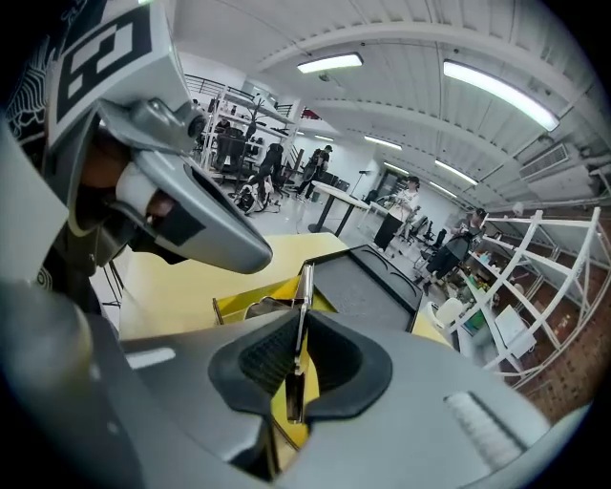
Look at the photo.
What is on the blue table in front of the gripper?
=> The table is yellow, not blue.
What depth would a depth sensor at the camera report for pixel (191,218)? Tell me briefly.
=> Pixel (191,218) has a depth from the camera of 14.7cm.
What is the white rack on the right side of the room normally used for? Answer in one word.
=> Storage
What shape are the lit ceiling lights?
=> Long, thin rectangles
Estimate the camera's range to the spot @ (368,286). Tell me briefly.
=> The spot @ (368,286) appears at a camera distance of 50.5cm.
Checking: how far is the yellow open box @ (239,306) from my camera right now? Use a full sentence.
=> The image puts the yellow open box @ (239,306) at a depth of 36.0cm.
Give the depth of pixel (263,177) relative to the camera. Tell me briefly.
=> The estimated depth of pixel (263,177) from the camera is 386.5cm.
